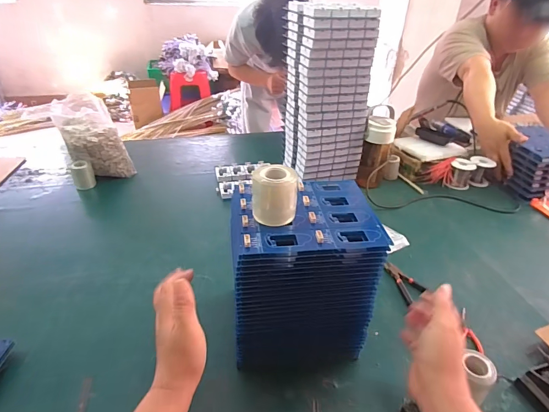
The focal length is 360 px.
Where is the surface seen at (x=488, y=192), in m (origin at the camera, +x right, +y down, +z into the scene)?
(0.577, -0.036, 0.982)

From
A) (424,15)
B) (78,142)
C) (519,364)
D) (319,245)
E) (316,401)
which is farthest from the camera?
(424,15)

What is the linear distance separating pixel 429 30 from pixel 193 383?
101.74 inches

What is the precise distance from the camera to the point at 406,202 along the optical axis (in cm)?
95.6

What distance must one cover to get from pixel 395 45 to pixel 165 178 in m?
2.043

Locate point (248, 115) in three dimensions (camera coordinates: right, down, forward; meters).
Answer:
(-0.136, -0.467, 1.870)

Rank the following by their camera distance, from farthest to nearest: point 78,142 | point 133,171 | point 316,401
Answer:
1. point 133,171
2. point 78,142
3. point 316,401

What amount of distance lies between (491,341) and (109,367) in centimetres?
61.9

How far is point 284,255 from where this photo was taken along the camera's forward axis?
453mm

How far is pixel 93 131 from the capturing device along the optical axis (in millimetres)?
901

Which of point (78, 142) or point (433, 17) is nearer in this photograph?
point (78, 142)

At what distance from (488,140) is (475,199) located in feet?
0.663

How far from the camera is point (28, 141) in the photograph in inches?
46.91

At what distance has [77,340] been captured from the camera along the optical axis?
0.577 metres

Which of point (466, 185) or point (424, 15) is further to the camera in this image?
point (424, 15)

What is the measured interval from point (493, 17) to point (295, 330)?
1.299 meters

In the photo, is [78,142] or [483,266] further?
[78,142]

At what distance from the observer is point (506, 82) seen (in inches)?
53.97

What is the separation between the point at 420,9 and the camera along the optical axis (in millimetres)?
2266

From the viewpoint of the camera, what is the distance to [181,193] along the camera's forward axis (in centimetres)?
98.2

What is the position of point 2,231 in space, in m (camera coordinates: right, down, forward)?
(-0.628, 0.058, 0.822)

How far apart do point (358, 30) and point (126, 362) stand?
779 millimetres

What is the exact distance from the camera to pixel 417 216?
904 mm
